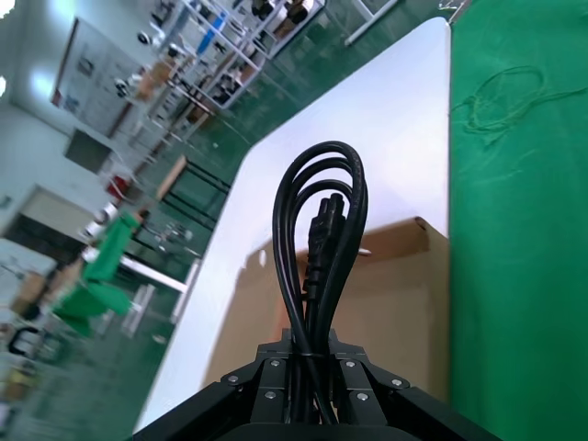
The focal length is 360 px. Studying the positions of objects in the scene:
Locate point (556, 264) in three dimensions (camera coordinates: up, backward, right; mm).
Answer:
(-35, -269, 200)

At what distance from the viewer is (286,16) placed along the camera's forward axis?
380.3 cm

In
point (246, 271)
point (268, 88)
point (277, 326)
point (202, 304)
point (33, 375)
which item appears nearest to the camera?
point (277, 326)

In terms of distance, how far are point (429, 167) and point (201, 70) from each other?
480.3cm

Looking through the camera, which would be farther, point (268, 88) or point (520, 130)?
point (268, 88)

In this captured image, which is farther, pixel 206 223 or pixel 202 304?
pixel 206 223

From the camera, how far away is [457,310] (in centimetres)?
31.1

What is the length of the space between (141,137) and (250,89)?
2308 millimetres

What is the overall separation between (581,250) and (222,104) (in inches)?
202.26

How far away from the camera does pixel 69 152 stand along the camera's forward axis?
6148 millimetres

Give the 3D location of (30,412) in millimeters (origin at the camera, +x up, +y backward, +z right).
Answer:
(-2863, -5239, -3832)

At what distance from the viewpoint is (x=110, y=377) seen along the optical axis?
12.022 ft

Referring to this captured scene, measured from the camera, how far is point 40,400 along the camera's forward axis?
206.43 inches

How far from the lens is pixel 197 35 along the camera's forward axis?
14.315 feet

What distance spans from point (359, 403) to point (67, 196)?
7.189 meters

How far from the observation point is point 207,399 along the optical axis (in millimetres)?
101

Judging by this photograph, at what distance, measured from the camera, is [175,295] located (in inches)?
135.50

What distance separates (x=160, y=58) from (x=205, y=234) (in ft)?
8.741

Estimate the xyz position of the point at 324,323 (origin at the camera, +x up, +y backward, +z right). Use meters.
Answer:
(-0.042, -0.144, 0.013)

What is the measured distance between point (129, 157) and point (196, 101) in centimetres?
219.9

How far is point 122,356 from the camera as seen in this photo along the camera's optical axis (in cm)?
372.2

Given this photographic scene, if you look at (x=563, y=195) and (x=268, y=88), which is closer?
(x=563, y=195)

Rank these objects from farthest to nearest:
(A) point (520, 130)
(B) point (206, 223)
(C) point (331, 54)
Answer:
(B) point (206, 223) → (C) point (331, 54) → (A) point (520, 130)
